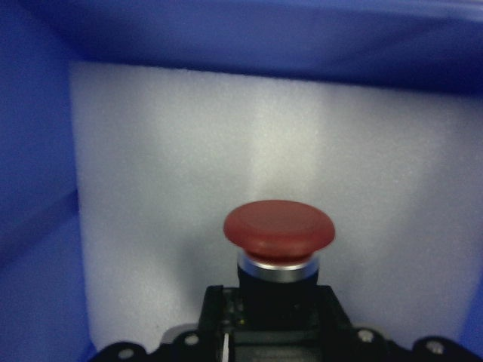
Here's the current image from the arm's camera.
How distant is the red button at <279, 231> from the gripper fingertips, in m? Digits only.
0.058
